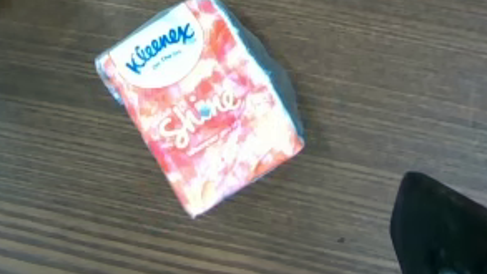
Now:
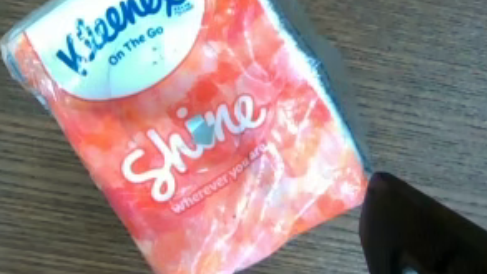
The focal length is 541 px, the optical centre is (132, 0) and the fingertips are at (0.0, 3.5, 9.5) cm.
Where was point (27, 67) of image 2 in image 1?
[110, 70]
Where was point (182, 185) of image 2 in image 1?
[192, 139]
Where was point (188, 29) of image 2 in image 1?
[195, 51]
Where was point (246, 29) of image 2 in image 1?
[227, 53]
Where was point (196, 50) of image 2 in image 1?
[200, 63]
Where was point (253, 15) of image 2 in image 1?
[231, 46]
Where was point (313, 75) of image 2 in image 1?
[267, 80]
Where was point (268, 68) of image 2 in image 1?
[240, 75]
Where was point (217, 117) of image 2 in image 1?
[212, 102]
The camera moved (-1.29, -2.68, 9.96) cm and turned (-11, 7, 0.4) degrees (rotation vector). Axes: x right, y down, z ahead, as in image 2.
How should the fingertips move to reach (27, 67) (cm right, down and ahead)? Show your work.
Same point in image 1: (110, 70)
Lens distortion: small
Corrected for the turn = (110, 70) rotated by (11, -7, -0.4) degrees = (43, -34)
Shift in y = -34 - 67 = -101 px
Pixels from centre = -34 - 0 = -34 px
Depth = (focal length * move down - pixels from centre * move ahead) / shift = (541 * (-2.68) - (-34) * 9.96) / (-101) = (-1449.88 - (-338.64)) / (-101) = -1111.24 / (-101) = 11.0 cm
Right of the camera = (x - centre x) * depth / focal length = (27 - 132) * 11.0 / 541 = -2.1 cm
Down from the camera = (y - centre y) * depth / focal length = (67 - 0) * 11.0 / 541 = 1.4 cm
Offset = (right, down, depth) - fingertips = (-2.1, 1.4, 11.0) - (0.0, 3.5, 9.5) = (-2.1, -2.1, 1.5) cm
Between the fingers? no
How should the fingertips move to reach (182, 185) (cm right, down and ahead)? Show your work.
Same point in image 1: (192, 139)
Lens distortion: small
Corrected for the turn = (192, 139) rotated by (11, -7, -0.4) degrees = (125, 31)
Shift in y = 31 - 185 = -154 px
Pixels from centre = 31 - 0 = 31 px
Depth = (focal length * move down - pixels from centre * move ahead) / shift = (541 * (-2.68) - 31 * 9.96) / (-154) = (-1449.88 - 308.76) / (-154) = -1758.64 / (-154) = 11.4 cm
Right of the camera = (x - centre x) * depth / focal length = (182 - 132) * 11.4 / 541 = 1.1 cm
Down from the camera = (y - centre y) * depth / focal length = (185 - 0) * 11.4 / 541 = 3.9 cm
Offset = (right, down, depth) - fingertips = (1.1, 3.9, 11.4) - (0.0, 3.5, 9.5) = (1.1, 0.4, 1.9) cm
Between the fingers? no
